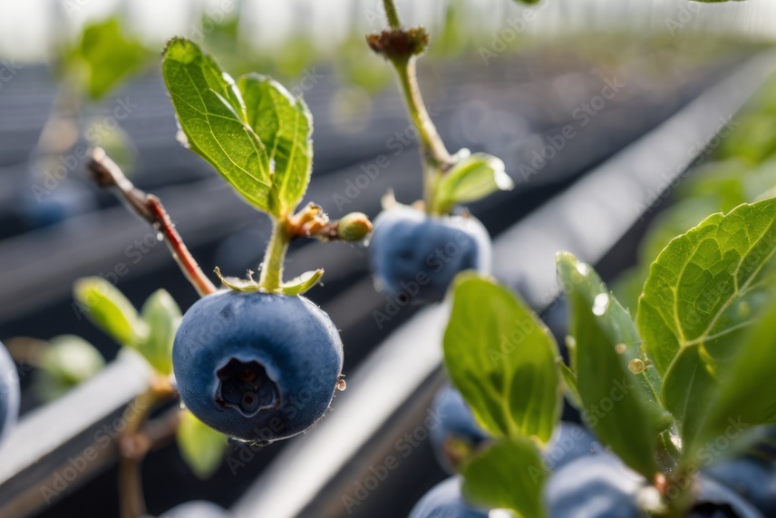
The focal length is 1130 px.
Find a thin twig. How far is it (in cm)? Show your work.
Location: (149, 214)
Opposite edges: (92, 151), (214, 290)
Size in the image = sqrt((214 - 92)^2 + (290 - 151)^2) = 185 px
Actual size ≈ 1.9 cm
Distance = focal length * actual size / size in the image = 1130 * 1.9 / 185 = 11.6 cm
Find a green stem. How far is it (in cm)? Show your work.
Location: (424, 130)
Opposite edges: (404, 59), (435, 210)
Size in the image = sqrt((435 - 404)^2 + (210 - 59)^2) = 154 px
Actual size ≈ 1.8 cm
Distance = focal length * actual size / size in the image = 1130 * 1.8 / 154 = 13.2 cm
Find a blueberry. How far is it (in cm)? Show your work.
Location: (257, 364)
Opposite edges: (172, 353), (339, 375)
Size in the image = sqrt((339 - 172)^2 + (375 - 353)^2) = 168 px
Actual size ≈ 1.6 cm
Distance = focal length * actual size / size in the image = 1130 * 1.6 / 168 = 10.8 cm
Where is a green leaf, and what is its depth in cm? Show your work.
Location: (612, 368)
Opposite edges: (567, 252), (652, 479)
Size in the image = sqrt((652 - 567)^2 + (479 - 252)^2) = 242 px
Actual size ≈ 2.0 cm
Distance = focal length * actual size / size in the image = 1130 * 2.0 / 242 = 9.3 cm
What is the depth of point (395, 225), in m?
0.15
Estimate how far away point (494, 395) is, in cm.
11.2
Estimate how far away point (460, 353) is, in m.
0.11
